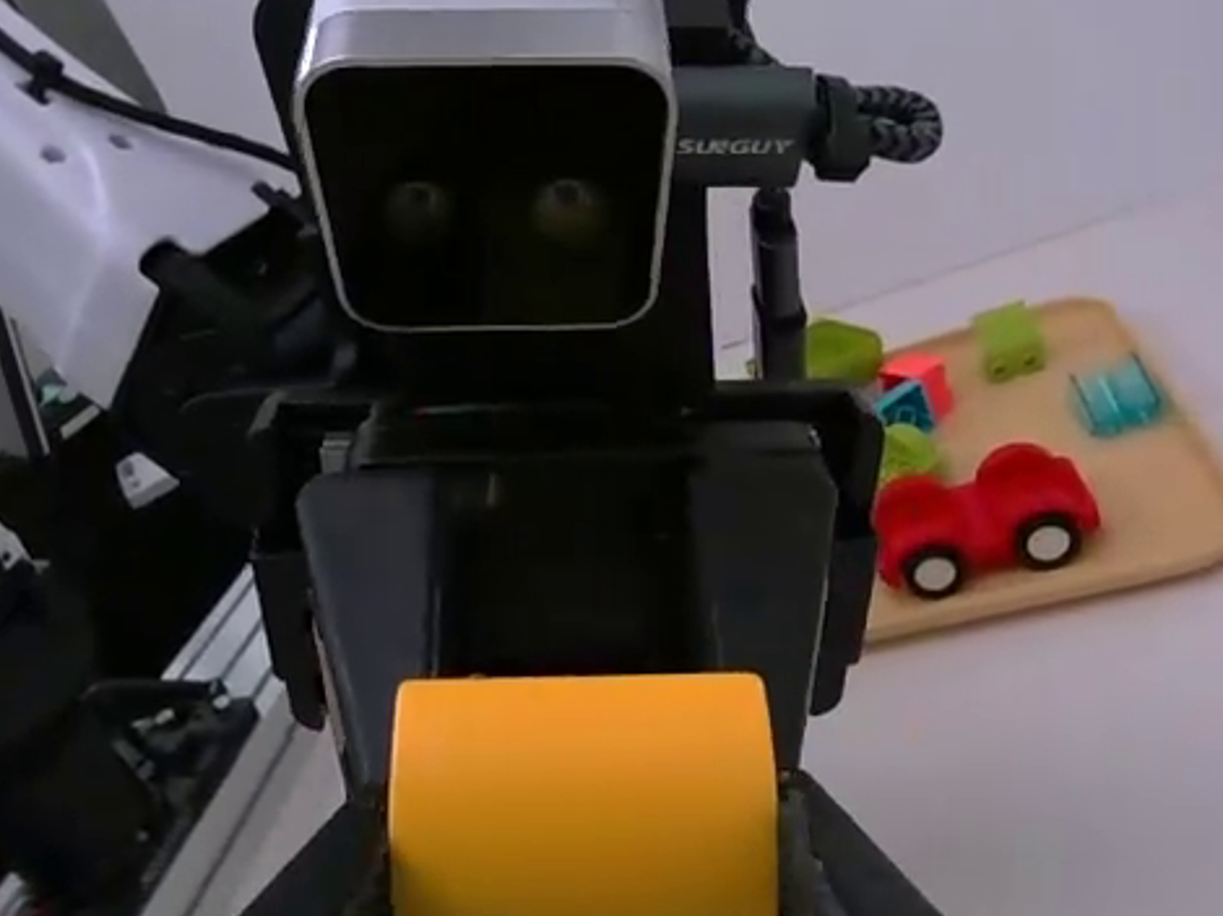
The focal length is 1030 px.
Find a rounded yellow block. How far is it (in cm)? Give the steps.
Position in the image: (584, 823)
Opposite edges: (394, 871), (776, 871)
Span in the image = 776 - 394 = 382 px
Actual span ~ 3.0 cm
Depth = focal length * actual span / span in the image = 1030 * 3.0 / 382 = 8.1 cm
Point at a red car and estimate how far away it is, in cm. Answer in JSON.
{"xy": [1023, 511], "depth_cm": 43.0}
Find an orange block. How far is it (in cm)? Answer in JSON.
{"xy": [925, 368], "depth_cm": 57.4}
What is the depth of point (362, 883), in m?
0.074
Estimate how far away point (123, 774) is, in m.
0.471
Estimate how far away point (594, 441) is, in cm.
15.3
